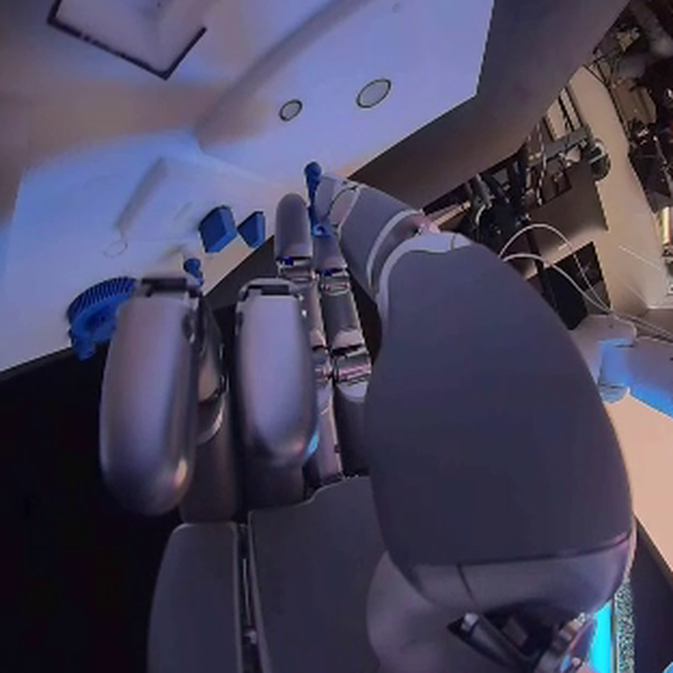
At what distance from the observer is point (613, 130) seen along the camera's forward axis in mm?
1716

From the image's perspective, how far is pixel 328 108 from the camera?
14.1 centimetres

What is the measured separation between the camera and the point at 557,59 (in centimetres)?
17.8

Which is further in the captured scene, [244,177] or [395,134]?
[395,134]

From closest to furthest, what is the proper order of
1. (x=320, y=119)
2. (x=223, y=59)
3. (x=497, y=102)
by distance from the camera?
1. (x=223, y=59)
2. (x=320, y=119)
3. (x=497, y=102)

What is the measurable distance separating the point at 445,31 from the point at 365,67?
0.05m

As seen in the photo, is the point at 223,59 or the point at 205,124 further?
the point at 205,124

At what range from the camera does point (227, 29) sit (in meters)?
0.08

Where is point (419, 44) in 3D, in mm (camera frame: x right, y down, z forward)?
(39, -127, 120)

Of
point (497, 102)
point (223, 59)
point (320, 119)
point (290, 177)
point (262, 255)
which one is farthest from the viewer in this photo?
point (262, 255)

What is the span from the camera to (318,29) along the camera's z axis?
0.292ft

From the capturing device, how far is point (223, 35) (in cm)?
7.8

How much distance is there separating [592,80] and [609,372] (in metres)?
3.19

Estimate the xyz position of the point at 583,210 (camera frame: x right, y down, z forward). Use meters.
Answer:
(1.251, -0.510, 1.064)

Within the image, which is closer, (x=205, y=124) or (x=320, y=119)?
(x=205, y=124)

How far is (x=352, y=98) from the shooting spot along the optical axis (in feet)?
0.46

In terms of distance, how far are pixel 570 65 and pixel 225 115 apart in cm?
35.7

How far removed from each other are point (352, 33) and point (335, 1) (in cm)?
1.6

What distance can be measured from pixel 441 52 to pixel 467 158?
0.32m

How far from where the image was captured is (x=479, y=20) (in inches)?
4.45

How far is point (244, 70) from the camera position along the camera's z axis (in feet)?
0.32

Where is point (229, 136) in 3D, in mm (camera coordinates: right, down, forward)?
(-54, -74, 124)

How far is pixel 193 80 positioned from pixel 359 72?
80mm
